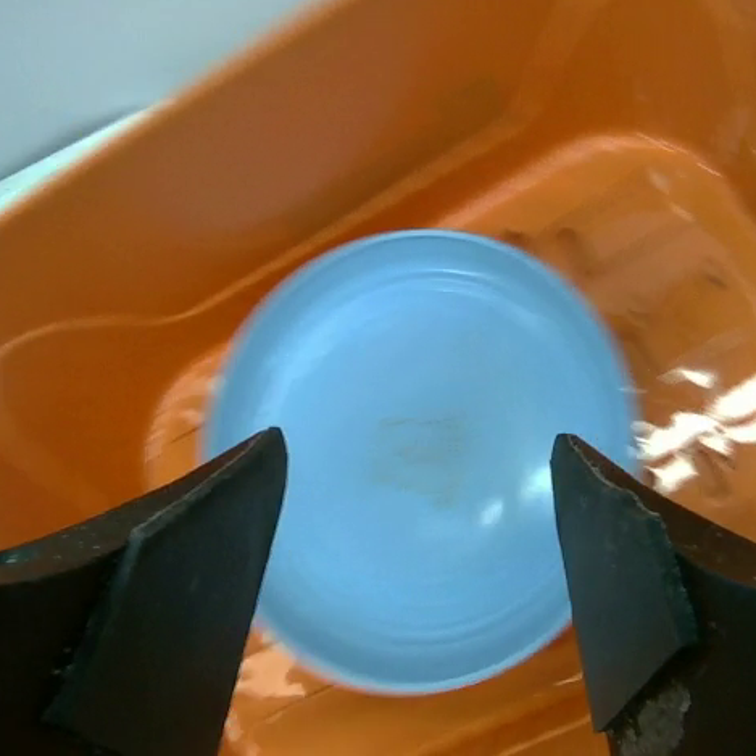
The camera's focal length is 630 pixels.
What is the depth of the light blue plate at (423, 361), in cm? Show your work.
Real size ≈ 20.3 cm
Edge pixels: (325, 674), (497, 244)
Apparent size = √((497 − 325)² + (674 − 244)²) = 463 px
Distance from the camera = focal length × real size ÷ apparent size = 630 × 20.3 ÷ 463 = 27.6 cm
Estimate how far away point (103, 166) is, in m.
0.237
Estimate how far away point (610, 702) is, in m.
0.101
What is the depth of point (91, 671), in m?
0.067
